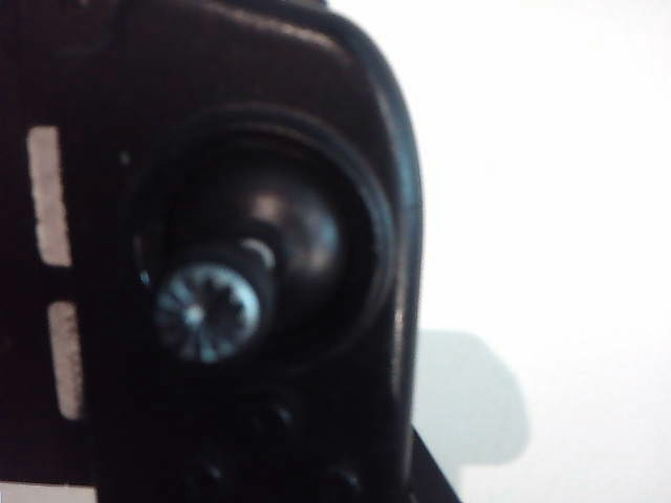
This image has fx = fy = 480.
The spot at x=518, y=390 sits 11.2 centimetres from the camera.
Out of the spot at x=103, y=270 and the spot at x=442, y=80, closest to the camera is the spot at x=103, y=270.
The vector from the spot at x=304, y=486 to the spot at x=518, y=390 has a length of 6.5 centimetres.
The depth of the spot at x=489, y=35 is 8.6 centimetres.
